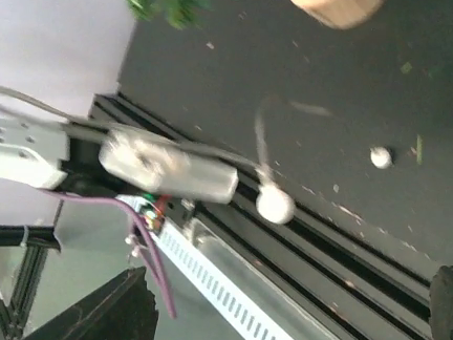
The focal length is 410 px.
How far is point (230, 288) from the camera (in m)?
0.454
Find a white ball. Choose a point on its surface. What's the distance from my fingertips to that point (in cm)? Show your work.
Where the fingertips would meet: pixel (292, 288), depth ≈ 9.6 cm
White ball: pixel (275, 204), depth ≈ 41.8 cm
Forward = object depth - fingertip depth = 41.8 - 9.6 = 32.2 cm
Right of the fingertips ≈ -0.9 cm
Down from the fingertips ≈ 2.7 cm
Straight-line distance = √(forward² + right² + down²) = √(32.2² + (-0.9)² + 2.7²) = 32.3 cm
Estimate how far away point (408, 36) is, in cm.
36.3
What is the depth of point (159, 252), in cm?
55.5
